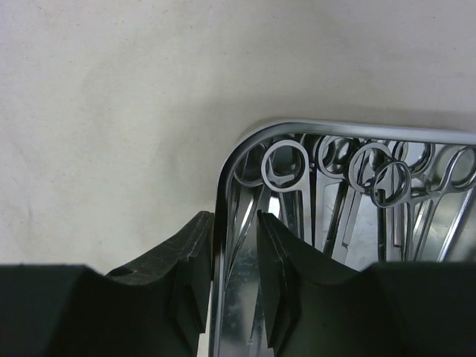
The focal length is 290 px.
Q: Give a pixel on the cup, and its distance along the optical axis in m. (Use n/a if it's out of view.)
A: n/a
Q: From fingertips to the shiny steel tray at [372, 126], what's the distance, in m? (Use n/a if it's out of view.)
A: 0.086 m
